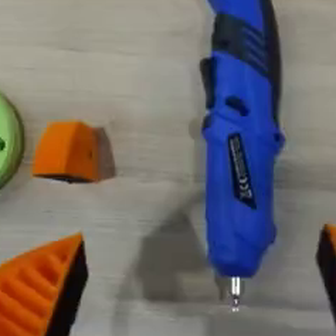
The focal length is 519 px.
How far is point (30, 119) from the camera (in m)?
0.389
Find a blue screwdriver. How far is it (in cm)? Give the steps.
Pixel: (241, 125)
Edges: (205, 142), (284, 139)
Size in the image = sqrt((284 - 205)^2 + (142 - 139)^2) = 79 px
True size: about 5.6 cm
Depth = focal length * true size / size in the image = 519 * 5.6 / 79 = 36.8 cm
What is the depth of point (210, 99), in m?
0.355
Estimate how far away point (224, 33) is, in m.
0.349
